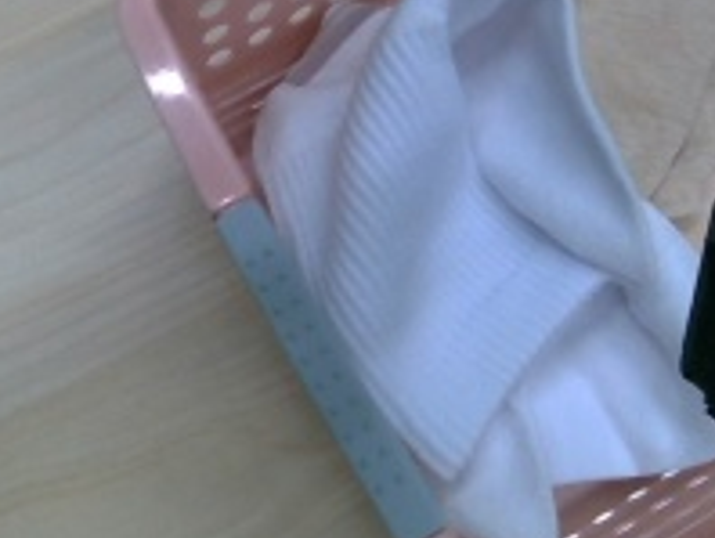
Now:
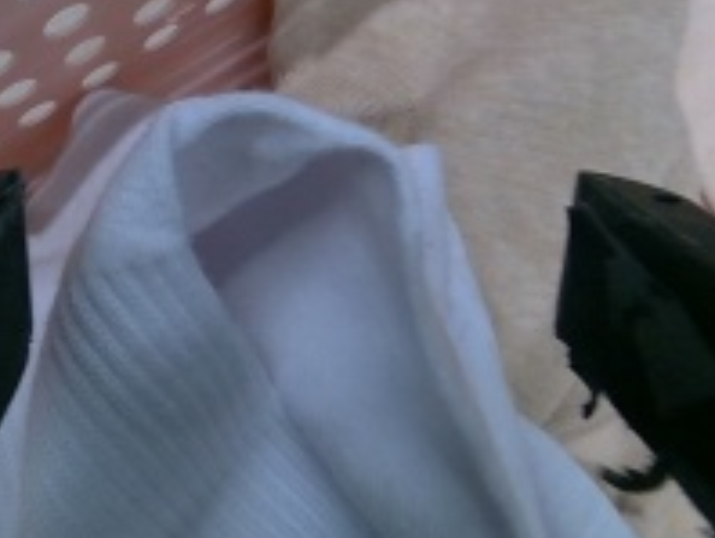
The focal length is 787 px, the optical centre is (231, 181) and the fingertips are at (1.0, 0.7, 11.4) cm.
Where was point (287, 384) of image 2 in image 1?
[483, 150]
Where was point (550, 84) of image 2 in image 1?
[634, 3]
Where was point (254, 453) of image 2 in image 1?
[460, 192]
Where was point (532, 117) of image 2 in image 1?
[623, 23]
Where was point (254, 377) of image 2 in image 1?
[464, 144]
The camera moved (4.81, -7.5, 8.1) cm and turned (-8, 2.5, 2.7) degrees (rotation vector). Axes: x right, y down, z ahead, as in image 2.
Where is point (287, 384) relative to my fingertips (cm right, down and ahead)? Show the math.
Same point in image 1: (483, 150)
Lens distortion: small
With the camera's turn undone = (483, 150) rotated by (8, -2.5, -2.7) degrees = (445, 29)
Disparity in y = 29 - 384 = -355 px
Pixels from centre = 29 - 181 = -152 px
Depth = (focal length * move down - pixels from centre * move ahead) / disparity = (787 * (-7.5) - (-152) * 8.1) / (-355) = (-5902.5 - (-1231.2)) / (-355) = -4671.3 / (-355) = 13.2 cm
Right of the camera = (x - centre x) * depth / focal length = (287 - 231) * 13.2 / 787 = 0.9 cm
Down from the camera = (y - centre y) * depth / focal length = (384 - 181) * 13.2 / 787 = 3.4 cm
Offset = (right, down, depth) - fingertips = (0.9, 3.4, 13.2) - (1.0, 0.7, 11.4) = (-0.1, 2.7, 1.8) cm
Would closing now pinch that exact spot? no
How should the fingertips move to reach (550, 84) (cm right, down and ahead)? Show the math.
Same point in image 1: (634, 3)
Lens distortion: small
With the camera's turn undone = (634, 3) rotated by (8, -2.5, -2.7) degrees = (597, -131)
Disparity in y = -131 - 84 = -215 px
Pixels from centre = -131 - 181 = -312 px
Depth = (focal length * move down - pixels from centre * move ahead) / disparity = (787 * (-7.5) - (-312) * 8.1) / (-215) = (-5902.5 - (-2527.2)) / (-215) = -3375.3 / (-215) = 15.7 cm
Right of the camera = (x - centre x) * depth / focal length = (550 - 231) * 15.7 / 787 = 6.4 cm
Down from the camera = (y - centre y) * depth / focal length = (84 - 181) * 15.7 / 787 = -1.9 cm
Offset = (right, down, depth) - fingertips = (6.4, -1.9, 15.7) - (1.0, 0.7, 11.4) = (5.4, -2.6, 4.3) cm
Would closing now pinch that exact spot? no
